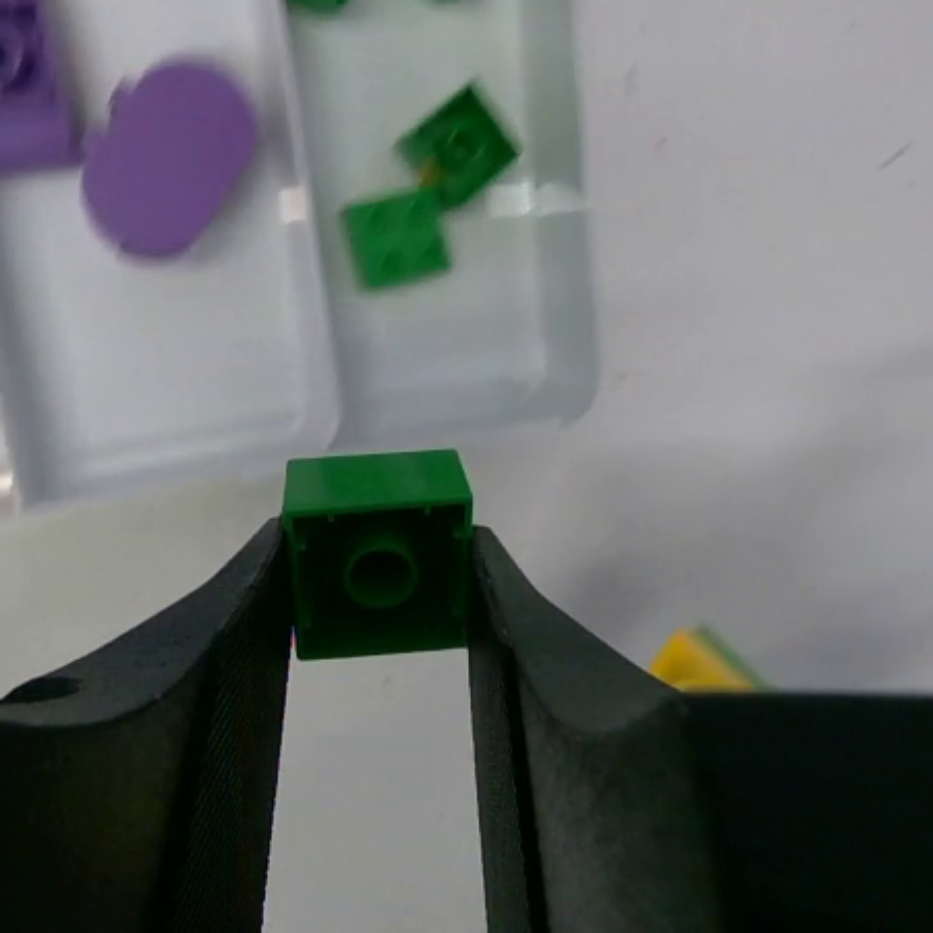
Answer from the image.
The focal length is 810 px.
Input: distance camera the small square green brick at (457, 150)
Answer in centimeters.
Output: 28.8
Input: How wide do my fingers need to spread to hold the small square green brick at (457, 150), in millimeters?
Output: 35
